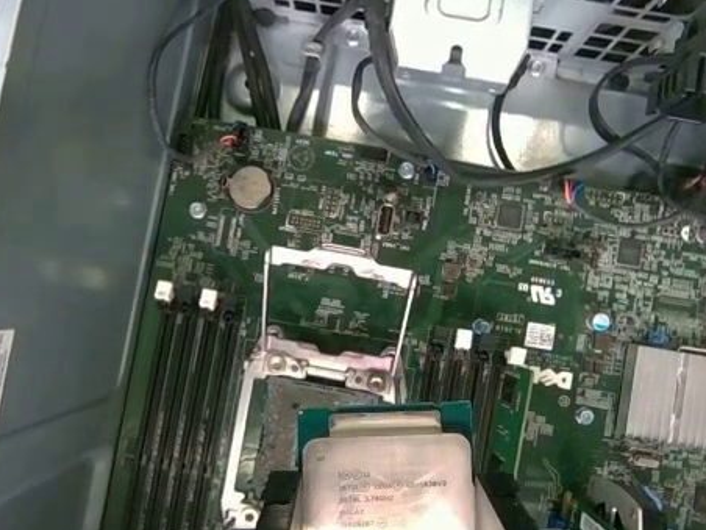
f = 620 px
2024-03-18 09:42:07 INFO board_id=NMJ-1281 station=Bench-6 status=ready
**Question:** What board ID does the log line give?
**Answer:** NMJ-1281

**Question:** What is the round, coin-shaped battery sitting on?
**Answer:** on the green circuit board

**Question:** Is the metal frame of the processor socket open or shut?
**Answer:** open

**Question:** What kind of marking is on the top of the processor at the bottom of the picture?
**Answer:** It has several lines of small printed text on its metal top.

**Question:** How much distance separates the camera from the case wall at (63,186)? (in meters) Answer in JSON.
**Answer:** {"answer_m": 0.21}

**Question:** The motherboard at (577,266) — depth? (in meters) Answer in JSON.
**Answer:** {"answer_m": 0.29}

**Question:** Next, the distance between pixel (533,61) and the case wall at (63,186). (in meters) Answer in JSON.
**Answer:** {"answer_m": 0.23}

